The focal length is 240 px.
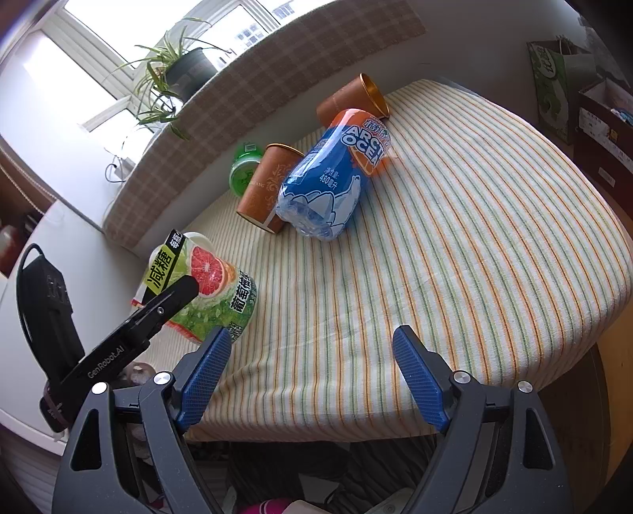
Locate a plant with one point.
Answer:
(178, 71)

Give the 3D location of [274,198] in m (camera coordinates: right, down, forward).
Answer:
(-0.038, -0.065, 0.239)

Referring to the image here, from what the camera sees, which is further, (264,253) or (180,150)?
(180,150)

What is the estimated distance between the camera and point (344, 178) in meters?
0.183

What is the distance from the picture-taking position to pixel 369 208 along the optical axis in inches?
8.36

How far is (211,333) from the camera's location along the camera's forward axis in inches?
3.88

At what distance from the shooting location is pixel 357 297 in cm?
17.4

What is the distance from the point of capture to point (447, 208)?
16.4cm

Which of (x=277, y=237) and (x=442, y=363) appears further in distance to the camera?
(x=277, y=237)

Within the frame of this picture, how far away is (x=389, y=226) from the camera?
0.188 metres

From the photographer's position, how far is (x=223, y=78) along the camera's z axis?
317mm

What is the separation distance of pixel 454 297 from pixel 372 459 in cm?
25.8

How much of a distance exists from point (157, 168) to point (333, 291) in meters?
0.496

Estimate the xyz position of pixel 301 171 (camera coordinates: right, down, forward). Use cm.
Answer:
(-0.8, -7.2, 18.3)

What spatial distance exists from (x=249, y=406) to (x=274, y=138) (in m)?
0.440

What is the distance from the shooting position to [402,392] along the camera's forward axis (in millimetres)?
120

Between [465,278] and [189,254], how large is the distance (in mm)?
200

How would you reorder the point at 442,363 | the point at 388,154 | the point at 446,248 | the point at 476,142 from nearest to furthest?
the point at 442,363 < the point at 446,248 < the point at 476,142 < the point at 388,154
